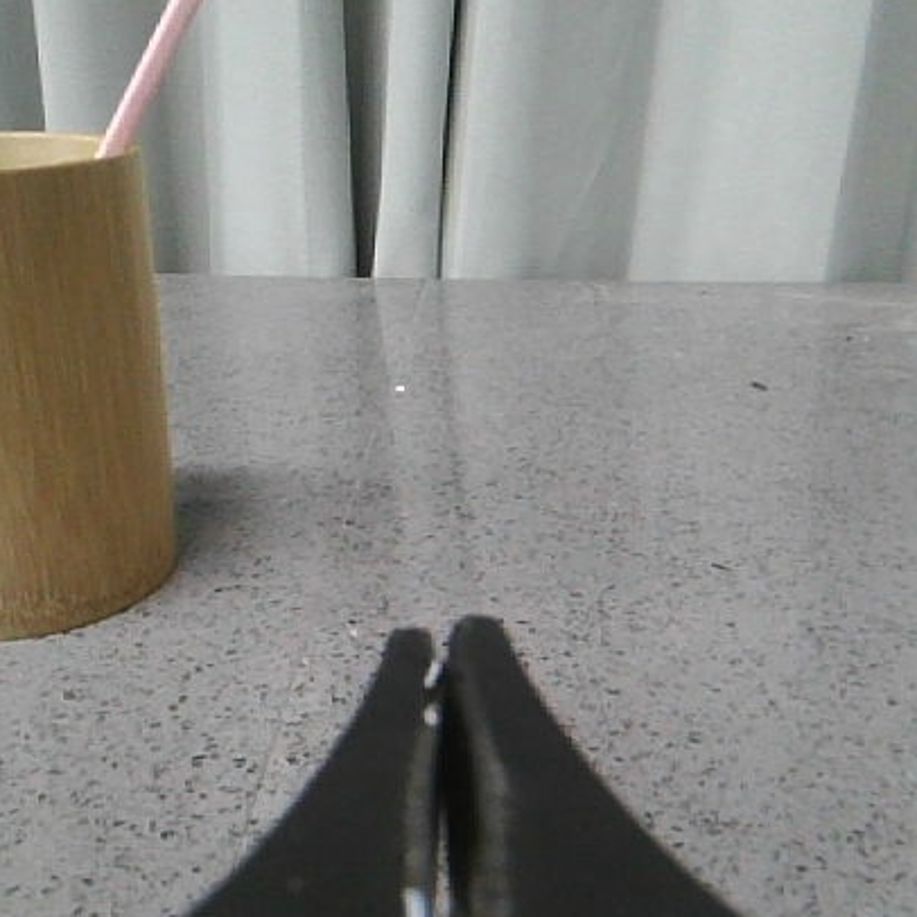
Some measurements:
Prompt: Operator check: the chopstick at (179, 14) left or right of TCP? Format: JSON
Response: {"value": "left"}

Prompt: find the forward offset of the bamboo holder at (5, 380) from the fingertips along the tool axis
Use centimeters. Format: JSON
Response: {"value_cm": 16.7}

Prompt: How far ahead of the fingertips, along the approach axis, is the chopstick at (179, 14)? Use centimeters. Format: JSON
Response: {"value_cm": 22.3}

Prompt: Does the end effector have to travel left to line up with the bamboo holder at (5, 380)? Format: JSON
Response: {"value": true}

